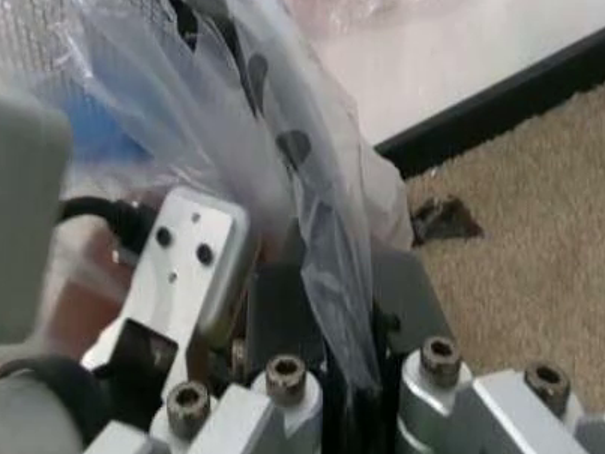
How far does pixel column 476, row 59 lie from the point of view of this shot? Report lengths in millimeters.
483

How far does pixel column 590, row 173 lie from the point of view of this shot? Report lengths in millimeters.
476

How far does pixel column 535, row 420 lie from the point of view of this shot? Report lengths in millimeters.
73

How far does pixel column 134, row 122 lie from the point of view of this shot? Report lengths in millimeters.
157

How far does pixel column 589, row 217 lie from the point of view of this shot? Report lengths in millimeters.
458

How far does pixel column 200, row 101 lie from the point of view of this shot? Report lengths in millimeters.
139

